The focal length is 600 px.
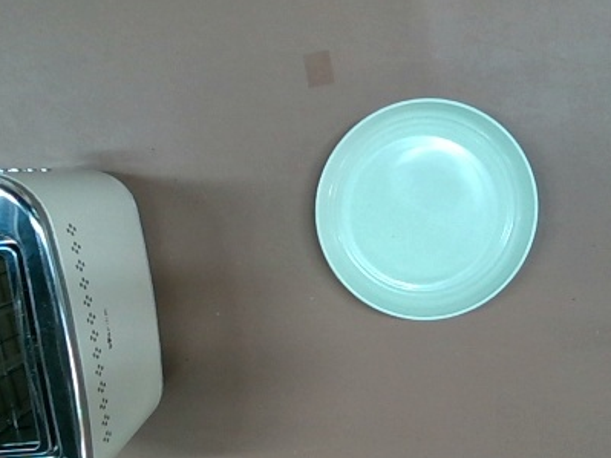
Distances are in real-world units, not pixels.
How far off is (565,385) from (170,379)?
0.39 m

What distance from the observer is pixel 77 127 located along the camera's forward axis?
57.1 cm

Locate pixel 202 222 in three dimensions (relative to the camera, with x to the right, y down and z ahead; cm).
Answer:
(-9.7, -0.5, 57.1)

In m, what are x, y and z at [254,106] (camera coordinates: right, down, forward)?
(-0.046, -0.112, 0.555)

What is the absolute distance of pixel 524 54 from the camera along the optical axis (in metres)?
0.53

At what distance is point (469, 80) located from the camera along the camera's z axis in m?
0.54

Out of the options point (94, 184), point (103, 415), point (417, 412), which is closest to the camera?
point (103, 415)

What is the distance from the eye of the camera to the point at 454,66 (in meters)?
0.54

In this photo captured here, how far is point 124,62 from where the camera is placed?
56.1 cm

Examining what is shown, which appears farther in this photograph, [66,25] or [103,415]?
[66,25]

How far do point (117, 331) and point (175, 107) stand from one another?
0.702 feet

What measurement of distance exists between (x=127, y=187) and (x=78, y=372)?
21.3cm

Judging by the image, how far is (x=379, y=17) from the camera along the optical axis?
0.54 meters

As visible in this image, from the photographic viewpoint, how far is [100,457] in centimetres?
43.3

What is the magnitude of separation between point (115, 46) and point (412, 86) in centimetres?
27.4

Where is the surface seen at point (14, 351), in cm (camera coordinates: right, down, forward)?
(-21.8, 9.2, 44.9)

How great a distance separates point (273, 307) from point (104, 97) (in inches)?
9.89

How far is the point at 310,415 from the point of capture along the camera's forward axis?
58.3 centimetres

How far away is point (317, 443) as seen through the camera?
1.920 ft

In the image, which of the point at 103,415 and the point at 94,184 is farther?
the point at 94,184

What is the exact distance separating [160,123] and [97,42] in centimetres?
9.2

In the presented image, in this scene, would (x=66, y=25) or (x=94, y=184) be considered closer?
(x=94, y=184)

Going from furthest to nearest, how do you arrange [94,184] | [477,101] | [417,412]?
[417,412], [477,101], [94,184]
